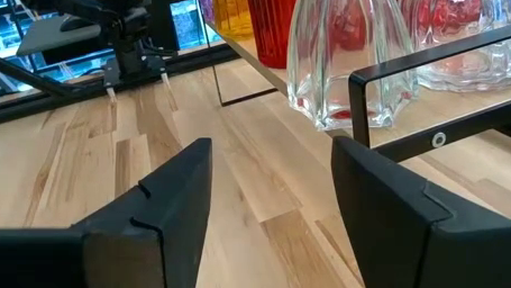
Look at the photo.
**Based on this wrist cam shot, is the yellow vase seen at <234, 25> left of where the TCP is now? Write 1 for yes and 0 for no.**
1

**Q: lateral offset of the black metal frame rail seen at <493, 117> from the end effector's fingertips. Report lengths in inches.**
4.2 inches right

**Teleop check — nudging the hand 1 inch forward, would it still be short of the black metal frame rail seen at <493, 117>? Write 1 for yes and 0 for no.**
1

**What's the depth to the yellow vase (inches)?**
approx. 14.4 inches

